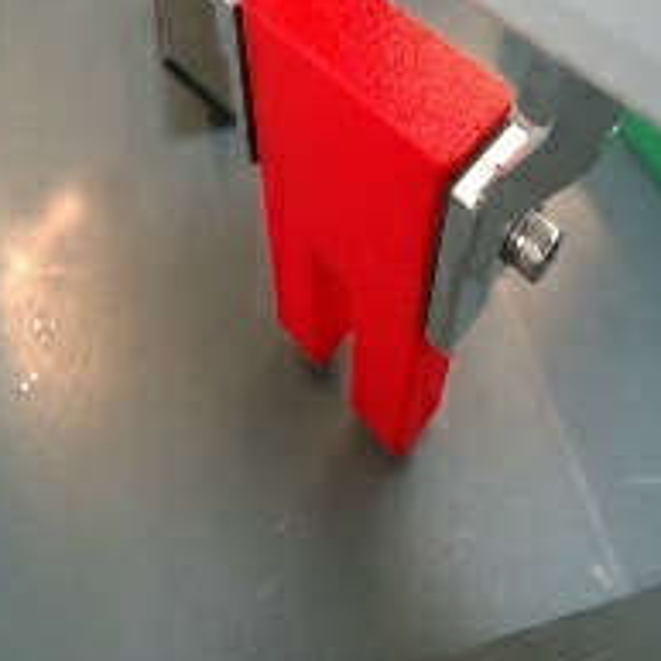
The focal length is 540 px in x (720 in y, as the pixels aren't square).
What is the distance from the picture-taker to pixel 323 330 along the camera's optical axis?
0.641 feet

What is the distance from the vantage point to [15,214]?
25.2 centimetres

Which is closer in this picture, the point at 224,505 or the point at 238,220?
the point at 224,505

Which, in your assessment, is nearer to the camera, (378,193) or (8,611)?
(378,193)

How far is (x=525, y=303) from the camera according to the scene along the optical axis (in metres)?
0.23

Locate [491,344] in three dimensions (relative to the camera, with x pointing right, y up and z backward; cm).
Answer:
(6.5, -0.4, -21.6)

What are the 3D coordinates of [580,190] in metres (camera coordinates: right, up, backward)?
(0.119, 0.050, -0.253)

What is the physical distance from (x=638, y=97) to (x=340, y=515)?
0.14 metres

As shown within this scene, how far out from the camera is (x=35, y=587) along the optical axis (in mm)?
178

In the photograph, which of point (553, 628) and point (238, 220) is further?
point (238, 220)

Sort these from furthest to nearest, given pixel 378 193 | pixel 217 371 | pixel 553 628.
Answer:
pixel 217 371
pixel 553 628
pixel 378 193

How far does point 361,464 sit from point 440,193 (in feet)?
0.34

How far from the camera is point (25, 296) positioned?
230 millimetres

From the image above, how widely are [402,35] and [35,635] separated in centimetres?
17.4

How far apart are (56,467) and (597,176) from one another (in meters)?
0.26

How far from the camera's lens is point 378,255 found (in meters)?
0.14

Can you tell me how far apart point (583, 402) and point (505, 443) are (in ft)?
0.12

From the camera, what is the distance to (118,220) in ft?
0.81

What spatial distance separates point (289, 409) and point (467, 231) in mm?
112

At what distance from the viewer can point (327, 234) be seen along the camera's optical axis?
15.0 centimetres

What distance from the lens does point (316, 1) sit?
12.6 centimetres

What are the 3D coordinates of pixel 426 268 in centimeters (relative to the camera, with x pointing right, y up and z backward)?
(2.2, 1.1, -12.5)

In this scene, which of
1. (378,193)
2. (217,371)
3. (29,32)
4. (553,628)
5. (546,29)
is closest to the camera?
(546,29)
